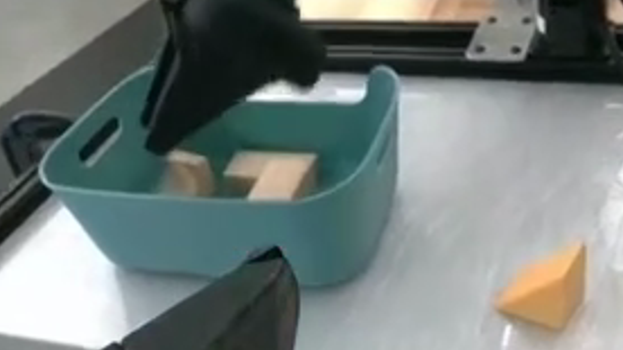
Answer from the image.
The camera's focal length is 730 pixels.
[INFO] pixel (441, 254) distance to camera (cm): 46.1
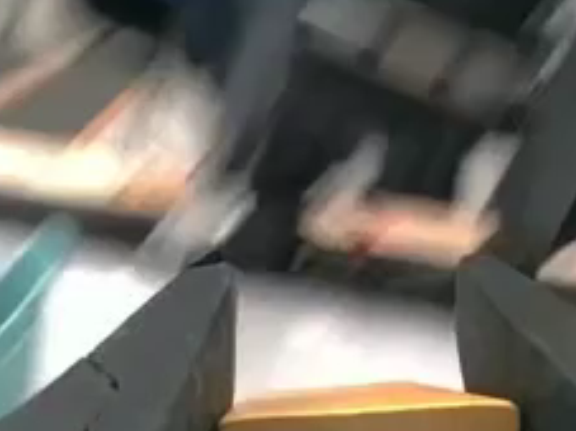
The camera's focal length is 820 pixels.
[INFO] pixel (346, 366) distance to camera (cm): 54.2
